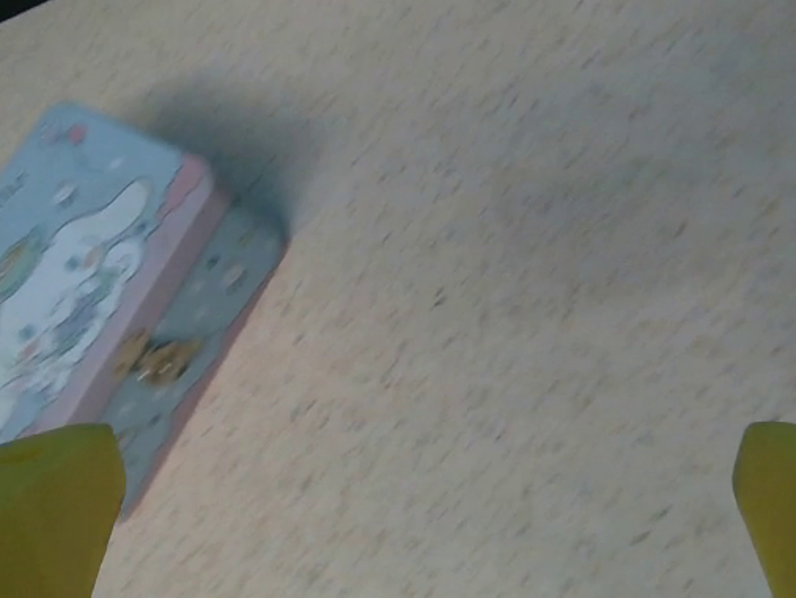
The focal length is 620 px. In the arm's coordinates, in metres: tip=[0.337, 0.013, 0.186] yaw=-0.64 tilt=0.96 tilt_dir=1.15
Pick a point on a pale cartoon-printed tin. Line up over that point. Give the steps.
Pale cartoon-printed tin: pixel (92, 291)
Where the gripper would land: (553, 505)
Offset right in the picture: about -0.179 m
Offset up in the picture: about 0.083 m
Picture right, in the arm's axes = (cos(yaw), sin(yaw)) = (cos(-0.64), sin(-0.64)) = (0.802, -0.597)
Picture up, in the arm's axes = (-sin(yaw), cos(yaw)) = (0.597, 0.802)
Move = offset right * picture right + offset up * picture up = -0.179 * (0.802, -0.597) + 0.083 * (0.597, 0.802) = (-0.094, 0.173) m
New position = tip + move = (0.337, 0.013) + (-0.094, 0.173) = (0.243, 0.186) m
Distance to move = sqrt((-0.094)^2 + 0.173^2) = 0.197 m
Lined up before moving (within 0.02 m)? 0.197 >= 0.02, so no
